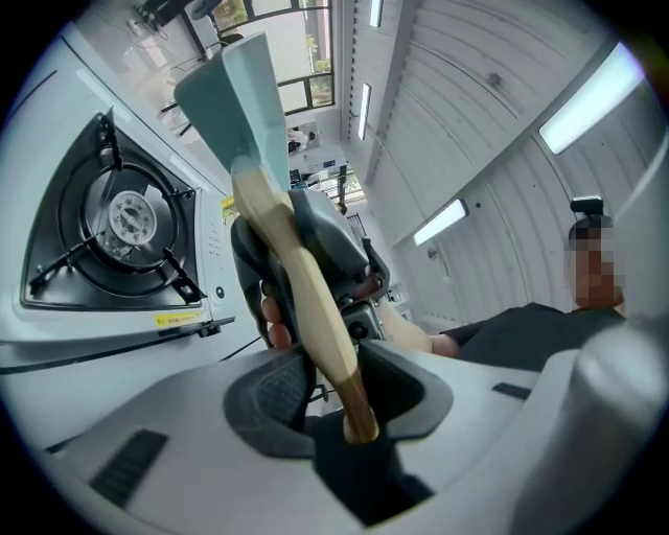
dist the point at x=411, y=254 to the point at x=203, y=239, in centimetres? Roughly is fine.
About 375 centimetres
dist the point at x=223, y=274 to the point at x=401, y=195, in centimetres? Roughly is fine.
About 341 centimetres
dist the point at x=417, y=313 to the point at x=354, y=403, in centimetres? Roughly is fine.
About 414 centimetres
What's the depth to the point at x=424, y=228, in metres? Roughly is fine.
About 2.08 metres
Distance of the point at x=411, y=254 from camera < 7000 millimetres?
Yes
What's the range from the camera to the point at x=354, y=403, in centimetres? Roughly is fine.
About 9 centimetres
